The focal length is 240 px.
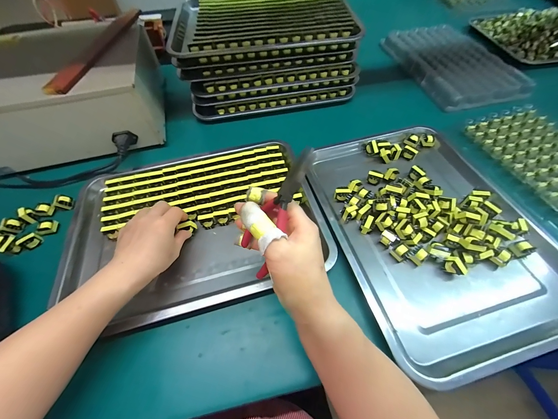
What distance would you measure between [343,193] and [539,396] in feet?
3.29

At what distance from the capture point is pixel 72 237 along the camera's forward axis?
369mm

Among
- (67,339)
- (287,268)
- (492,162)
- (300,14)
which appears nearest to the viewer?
(287,268)

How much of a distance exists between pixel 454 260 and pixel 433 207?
81 millimetres

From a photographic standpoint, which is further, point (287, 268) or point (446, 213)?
point (446, 213)

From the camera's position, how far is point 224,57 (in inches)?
19.01

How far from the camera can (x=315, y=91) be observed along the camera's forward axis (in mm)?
557

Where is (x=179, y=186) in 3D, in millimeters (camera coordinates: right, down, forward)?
(-177, -40, 418)

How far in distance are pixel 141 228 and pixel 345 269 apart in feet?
0.92

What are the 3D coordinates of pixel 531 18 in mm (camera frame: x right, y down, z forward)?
(715, -539, 667)

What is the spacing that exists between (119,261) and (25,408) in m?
0.14

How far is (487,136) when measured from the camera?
0.47 metres

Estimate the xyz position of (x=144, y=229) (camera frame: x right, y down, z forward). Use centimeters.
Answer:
(-16.5, 2.5, 29.0)

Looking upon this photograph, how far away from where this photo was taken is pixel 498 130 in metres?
0.47

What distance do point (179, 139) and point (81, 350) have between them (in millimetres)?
408

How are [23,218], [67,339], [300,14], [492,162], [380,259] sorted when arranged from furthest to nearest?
[300,14] > [492,162] > [23,218] > [380,259] > [67,339]

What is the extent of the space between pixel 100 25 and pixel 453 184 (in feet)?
2.62

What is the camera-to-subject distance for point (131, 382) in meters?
0.27

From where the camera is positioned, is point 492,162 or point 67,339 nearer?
point 67,339

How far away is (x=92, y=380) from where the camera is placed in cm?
26.5

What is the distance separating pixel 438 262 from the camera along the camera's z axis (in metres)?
0.34

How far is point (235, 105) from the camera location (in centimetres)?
54.8

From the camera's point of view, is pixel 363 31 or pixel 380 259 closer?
pixel 380 259
